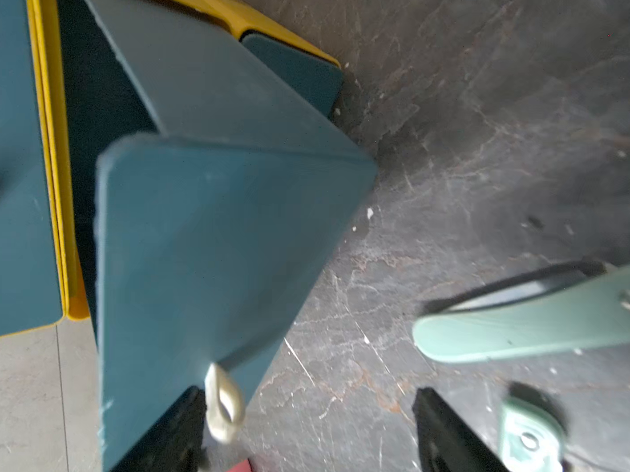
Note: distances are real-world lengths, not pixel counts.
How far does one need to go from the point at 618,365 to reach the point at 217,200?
0.14m

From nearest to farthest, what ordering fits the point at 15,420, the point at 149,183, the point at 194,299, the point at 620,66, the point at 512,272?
the point at 149,183, the point at 194,299, the point at 620,66, the point at 512,272, the point at 15,420

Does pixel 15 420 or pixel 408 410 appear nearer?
pixel 408 410

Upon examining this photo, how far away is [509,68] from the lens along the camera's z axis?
0.408 ft

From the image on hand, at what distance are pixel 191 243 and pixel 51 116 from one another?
0.366 feet

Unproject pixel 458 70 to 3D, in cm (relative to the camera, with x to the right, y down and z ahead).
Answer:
(6.7, -7.3, 14.0)

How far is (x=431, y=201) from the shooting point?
0.511ft

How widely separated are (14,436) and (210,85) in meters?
0.67

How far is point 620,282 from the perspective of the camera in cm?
10.1

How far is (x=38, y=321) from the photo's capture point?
0.18 metres

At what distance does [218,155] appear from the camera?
55 mm

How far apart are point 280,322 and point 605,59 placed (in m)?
0.15

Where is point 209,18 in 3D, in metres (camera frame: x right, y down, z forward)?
(-0.050, -0.097, 0.140)

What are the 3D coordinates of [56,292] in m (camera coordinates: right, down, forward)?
(-0.153, 0.031, 0.176)

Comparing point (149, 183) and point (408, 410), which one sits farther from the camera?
point (408, 410)

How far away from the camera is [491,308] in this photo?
0.13 metres

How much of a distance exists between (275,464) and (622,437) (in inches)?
11.42

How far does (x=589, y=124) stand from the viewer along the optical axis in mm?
107

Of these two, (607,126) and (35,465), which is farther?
(35,465)

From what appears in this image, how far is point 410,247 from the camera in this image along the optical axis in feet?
0.55

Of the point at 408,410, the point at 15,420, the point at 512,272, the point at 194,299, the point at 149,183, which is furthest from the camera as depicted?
the point at 15,420

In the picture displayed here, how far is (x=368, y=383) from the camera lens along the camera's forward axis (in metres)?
0.20

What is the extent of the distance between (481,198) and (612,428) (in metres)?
0.09
